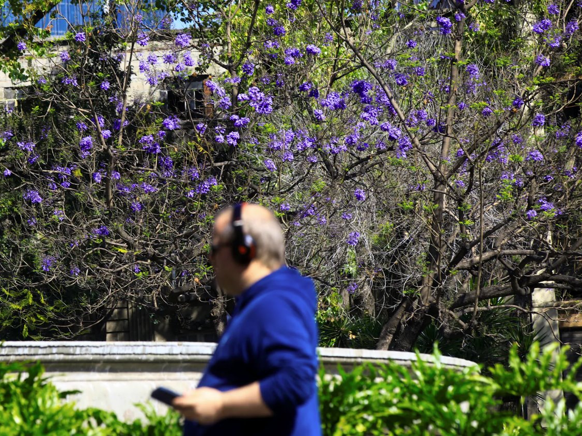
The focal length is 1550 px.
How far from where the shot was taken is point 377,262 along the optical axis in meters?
26.2

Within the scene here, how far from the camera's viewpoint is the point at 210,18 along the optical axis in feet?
87.7

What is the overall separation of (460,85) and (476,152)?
10.6ft

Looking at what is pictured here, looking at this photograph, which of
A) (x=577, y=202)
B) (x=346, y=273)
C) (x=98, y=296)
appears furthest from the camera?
(x=98, y=296)

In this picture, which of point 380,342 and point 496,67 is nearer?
point 380,342

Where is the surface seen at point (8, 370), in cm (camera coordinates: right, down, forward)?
(-136, 73, 743)

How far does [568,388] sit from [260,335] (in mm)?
1985

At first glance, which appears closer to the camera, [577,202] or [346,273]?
[577,202]

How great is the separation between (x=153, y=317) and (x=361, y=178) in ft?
47.7

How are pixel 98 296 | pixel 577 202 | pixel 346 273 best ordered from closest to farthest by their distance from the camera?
1. pixel 577 202
2. pixel 346 273
3. pixel 98 296

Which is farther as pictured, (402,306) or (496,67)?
(496,67)

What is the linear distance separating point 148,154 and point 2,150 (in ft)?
25.7

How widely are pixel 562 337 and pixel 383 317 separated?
298 inches

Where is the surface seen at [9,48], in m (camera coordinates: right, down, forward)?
(-5.82, -3.50, 31.97)

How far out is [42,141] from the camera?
3108 cm

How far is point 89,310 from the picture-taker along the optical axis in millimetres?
26447

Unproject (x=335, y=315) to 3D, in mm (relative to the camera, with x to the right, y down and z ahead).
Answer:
(911, 1992, 31701)

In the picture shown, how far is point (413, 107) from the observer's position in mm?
24135

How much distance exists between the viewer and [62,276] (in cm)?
2659

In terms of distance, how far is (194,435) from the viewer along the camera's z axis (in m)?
4.60

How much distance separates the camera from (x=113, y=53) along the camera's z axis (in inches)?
1231

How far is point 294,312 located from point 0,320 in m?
27.7

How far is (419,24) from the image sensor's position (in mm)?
28072
